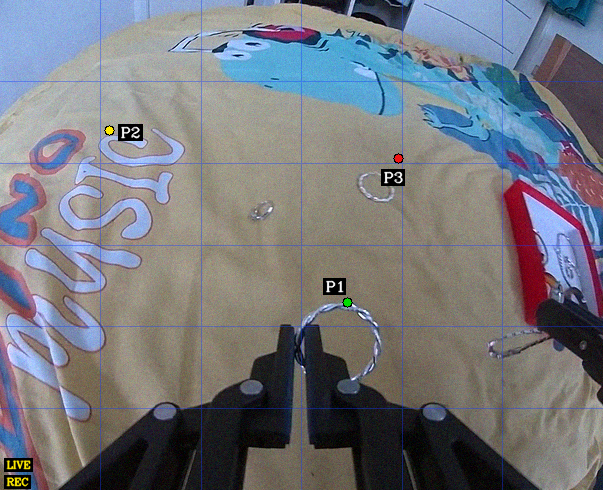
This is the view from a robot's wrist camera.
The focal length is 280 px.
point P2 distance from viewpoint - 10.2 inches
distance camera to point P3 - 12.4 inches
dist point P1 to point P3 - 8.0 inches
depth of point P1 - 8.1 inches
